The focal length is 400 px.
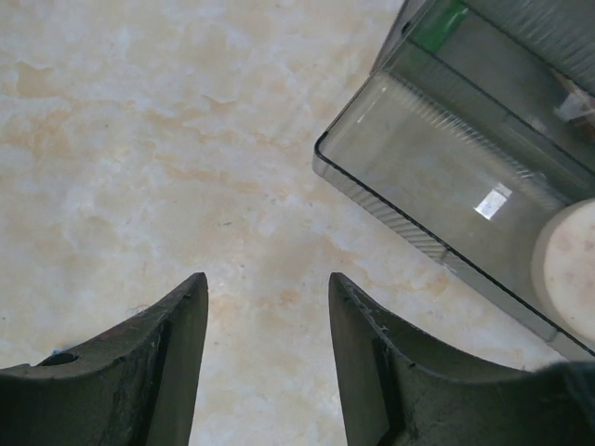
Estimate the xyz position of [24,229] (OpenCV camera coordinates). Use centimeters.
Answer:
(-21.0, 0.5, 29.8)

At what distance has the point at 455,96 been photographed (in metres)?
0.29

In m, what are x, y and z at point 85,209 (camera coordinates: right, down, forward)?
(-0.163, -0.010, 0.301)

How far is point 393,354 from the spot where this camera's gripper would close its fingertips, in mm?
76

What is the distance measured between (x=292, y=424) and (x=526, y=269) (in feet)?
0.69

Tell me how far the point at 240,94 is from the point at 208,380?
0.22 m

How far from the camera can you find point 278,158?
309mm

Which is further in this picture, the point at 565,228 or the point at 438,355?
the point at 565,228

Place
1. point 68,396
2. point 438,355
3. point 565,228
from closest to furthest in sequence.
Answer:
point 68,396, point 438,355, point 565,228

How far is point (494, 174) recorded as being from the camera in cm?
31.4

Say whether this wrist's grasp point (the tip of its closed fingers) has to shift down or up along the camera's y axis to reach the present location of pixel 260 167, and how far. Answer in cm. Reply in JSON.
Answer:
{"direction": "up", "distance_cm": 6.4}

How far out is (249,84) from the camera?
31.2cm

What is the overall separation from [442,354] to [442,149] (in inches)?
10.34

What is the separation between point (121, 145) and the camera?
0.30 metres

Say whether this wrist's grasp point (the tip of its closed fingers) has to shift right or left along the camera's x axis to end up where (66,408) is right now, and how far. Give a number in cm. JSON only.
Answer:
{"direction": "left", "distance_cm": 1.7}

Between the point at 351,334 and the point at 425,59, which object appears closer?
the point at 351,334

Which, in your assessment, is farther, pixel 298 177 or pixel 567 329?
pixel 298 177

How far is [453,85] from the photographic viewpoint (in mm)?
277

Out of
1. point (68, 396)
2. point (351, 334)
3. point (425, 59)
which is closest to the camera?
point (68, 396)

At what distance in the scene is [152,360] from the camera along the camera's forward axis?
7.8 centimetres

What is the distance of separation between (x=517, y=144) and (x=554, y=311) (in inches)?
4.42

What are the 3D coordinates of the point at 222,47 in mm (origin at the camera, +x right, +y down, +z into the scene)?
(-59, -138, 314)

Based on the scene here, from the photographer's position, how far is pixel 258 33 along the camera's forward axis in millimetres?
315

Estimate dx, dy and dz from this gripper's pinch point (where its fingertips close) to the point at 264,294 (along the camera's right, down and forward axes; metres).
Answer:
(-0.014, 0.032, 0.153)

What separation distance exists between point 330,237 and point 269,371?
0.11 metres

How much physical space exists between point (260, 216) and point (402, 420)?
0.25 m

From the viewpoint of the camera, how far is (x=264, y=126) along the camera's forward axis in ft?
1.02
